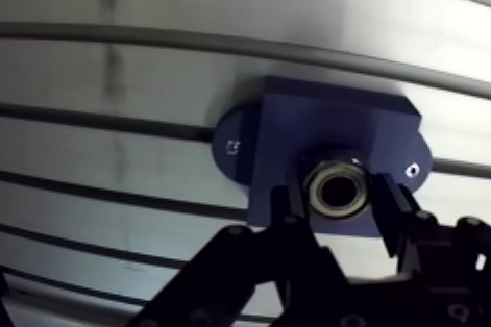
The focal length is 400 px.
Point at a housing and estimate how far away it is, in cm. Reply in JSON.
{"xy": [335, 128], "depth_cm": 18.2}
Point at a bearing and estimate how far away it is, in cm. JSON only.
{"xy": [338, 187], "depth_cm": 18.0}
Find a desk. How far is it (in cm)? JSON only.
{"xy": [142, 14], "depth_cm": 17.9}
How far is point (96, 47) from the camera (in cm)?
18.7
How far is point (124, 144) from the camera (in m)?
0.214
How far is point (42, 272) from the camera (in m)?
0.270
